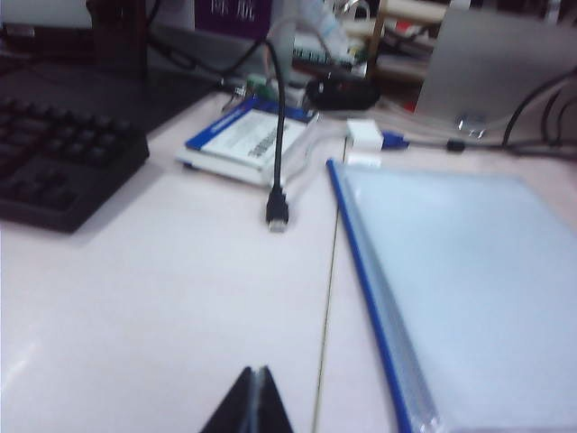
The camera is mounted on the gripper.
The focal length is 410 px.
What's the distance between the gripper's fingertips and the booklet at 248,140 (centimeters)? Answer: 37.2 cm
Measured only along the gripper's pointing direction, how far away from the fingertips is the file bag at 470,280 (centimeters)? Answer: 20.8 cm
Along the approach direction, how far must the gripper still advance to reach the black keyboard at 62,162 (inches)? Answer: 10.2 in
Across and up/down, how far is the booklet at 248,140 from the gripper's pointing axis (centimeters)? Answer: left 4.6 cm, down 6.2 cm
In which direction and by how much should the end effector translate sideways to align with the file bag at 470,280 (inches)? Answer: right 5.9 in
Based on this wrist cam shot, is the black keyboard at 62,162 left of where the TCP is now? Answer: yes
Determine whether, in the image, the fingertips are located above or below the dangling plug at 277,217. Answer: below
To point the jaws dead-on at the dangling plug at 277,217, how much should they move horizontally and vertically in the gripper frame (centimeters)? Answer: left 1.0 cm, down 9.4 cm
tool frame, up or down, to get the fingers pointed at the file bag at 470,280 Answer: down
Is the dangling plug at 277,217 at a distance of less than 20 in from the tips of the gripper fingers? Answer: yes
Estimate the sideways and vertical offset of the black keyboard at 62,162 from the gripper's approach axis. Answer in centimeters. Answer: left 19.0 cm, down 4.8 cm
